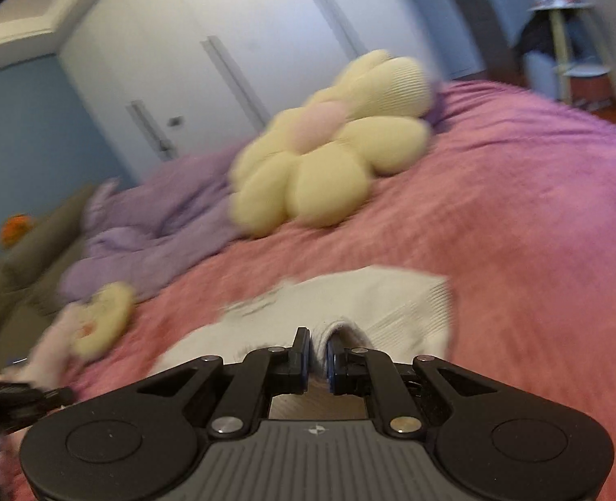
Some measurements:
Work out how far the yellow flower cushion at x=333, y=153 is from the camera's viewpoint. 55.6 centimeters
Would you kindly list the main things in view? In view are a flower-shaped cushion, a purple blanket, a folded white cloth, a pink bed cover, white cupboard doors and a black gripper.
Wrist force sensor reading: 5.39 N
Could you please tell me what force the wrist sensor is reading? 5.39 N
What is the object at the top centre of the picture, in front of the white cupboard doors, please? A yellow flower-shaped cushion
Say the depth of the point at x=102, y=315. 66.2 centimeters
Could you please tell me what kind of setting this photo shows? It shows a bedroom, with the camera looking across a bed.
What's the additional depth of the rumpled purple blanket at x=151, y=234 compared with the garment at x=386, y=307? 73.7 centimeters
